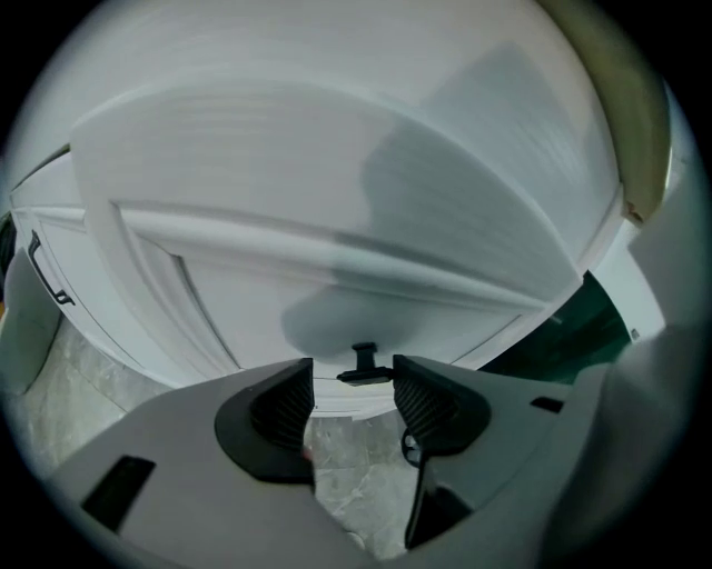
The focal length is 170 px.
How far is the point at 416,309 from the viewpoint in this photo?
0.084 meters

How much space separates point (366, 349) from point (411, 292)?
0.062 meters

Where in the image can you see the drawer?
(268, 293)

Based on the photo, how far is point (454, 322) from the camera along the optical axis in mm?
95

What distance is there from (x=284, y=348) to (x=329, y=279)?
0.206 ft

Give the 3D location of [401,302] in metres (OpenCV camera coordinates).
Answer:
(0.023, 0.010, 0.079)

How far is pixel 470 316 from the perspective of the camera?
0.303 ft

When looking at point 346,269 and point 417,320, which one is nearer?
point 346,269

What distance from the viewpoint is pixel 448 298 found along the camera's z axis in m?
0.077

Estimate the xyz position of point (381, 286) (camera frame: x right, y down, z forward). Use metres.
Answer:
(0.011, 0.002, 0.068)

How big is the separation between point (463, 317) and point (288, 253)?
4.03 inches

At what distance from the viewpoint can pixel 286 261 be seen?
0.204 ft

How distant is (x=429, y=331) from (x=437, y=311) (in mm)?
21

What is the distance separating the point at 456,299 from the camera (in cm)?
7.8

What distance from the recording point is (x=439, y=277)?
0.244 feet

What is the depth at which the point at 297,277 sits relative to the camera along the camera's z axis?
0.068 metres
